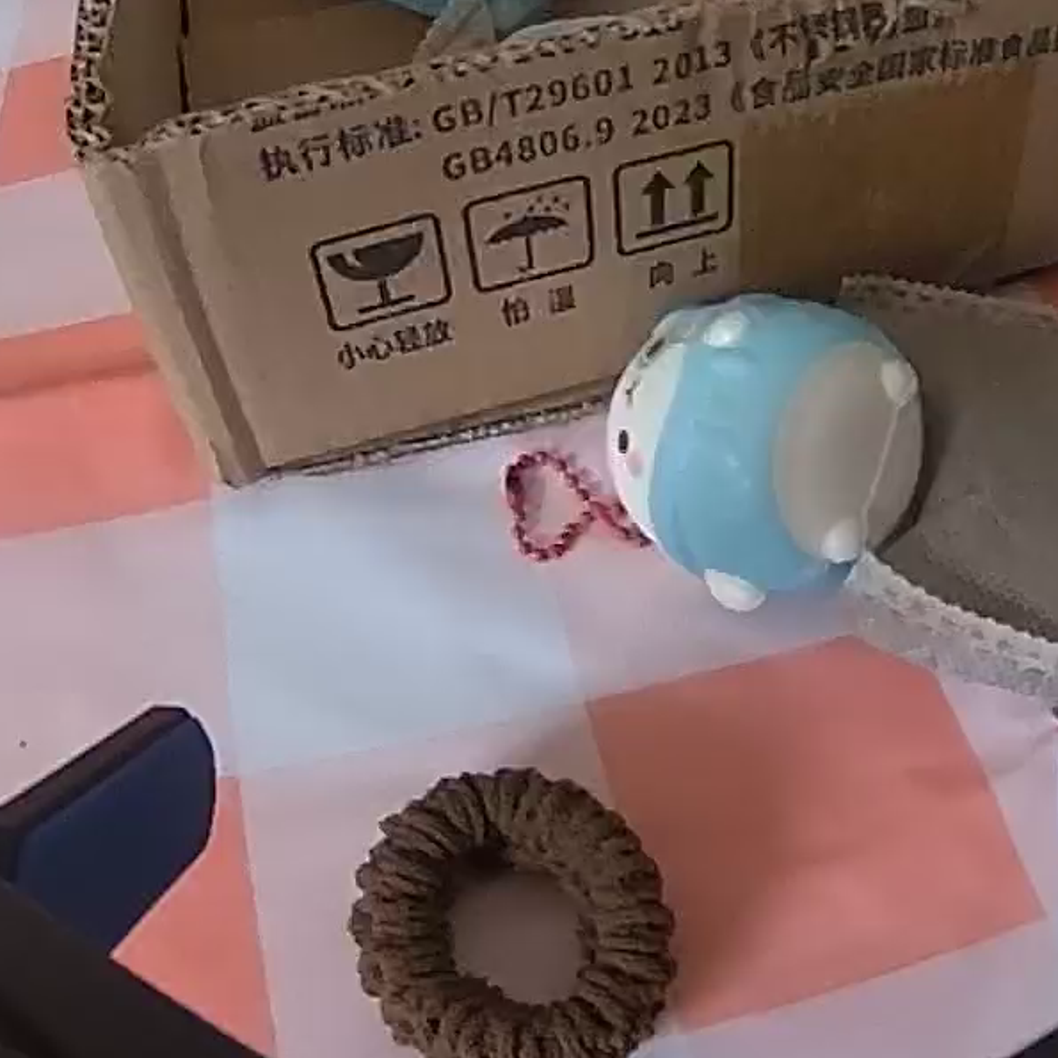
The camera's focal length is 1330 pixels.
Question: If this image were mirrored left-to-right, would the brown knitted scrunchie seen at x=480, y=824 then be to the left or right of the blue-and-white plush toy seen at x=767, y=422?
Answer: Right

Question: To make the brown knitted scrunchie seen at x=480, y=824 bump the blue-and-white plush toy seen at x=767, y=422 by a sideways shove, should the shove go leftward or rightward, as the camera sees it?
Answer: Rightward

